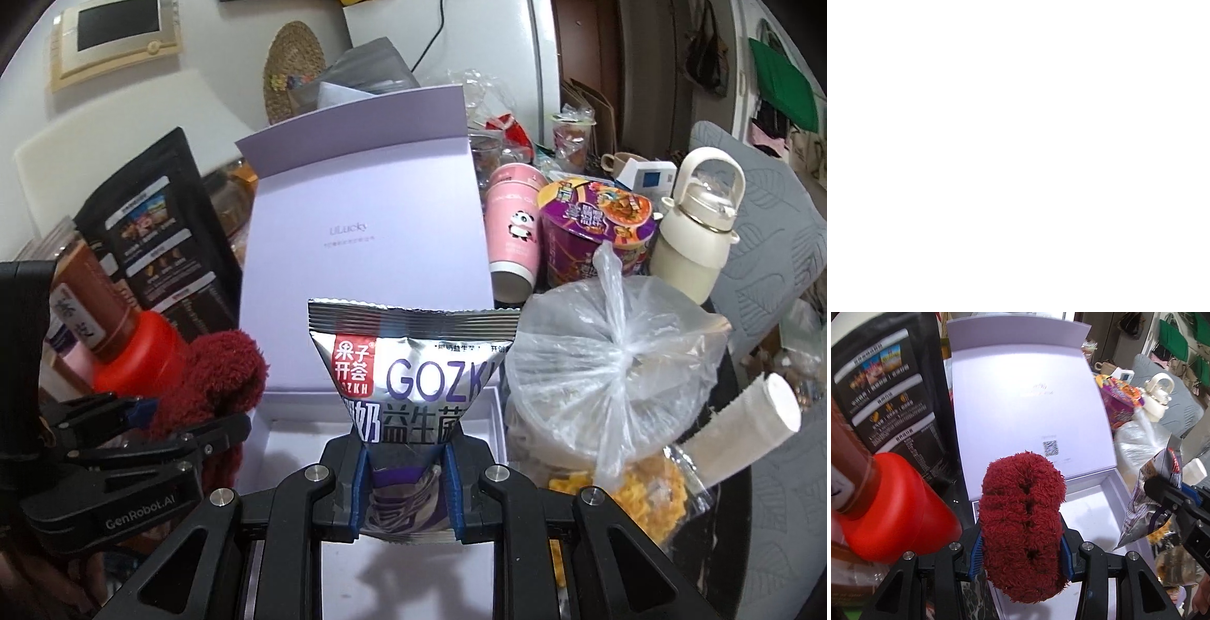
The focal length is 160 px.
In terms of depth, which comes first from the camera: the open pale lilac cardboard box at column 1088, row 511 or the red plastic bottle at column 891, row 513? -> the red plastic bottle
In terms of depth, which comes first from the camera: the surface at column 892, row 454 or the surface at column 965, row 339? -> the surface at column 892, row 454
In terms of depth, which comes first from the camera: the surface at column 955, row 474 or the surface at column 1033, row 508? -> the surface at column 1033, row 508
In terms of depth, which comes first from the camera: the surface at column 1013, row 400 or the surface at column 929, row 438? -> the surface at column 929, row 438
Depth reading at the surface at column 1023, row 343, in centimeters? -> 20 cm
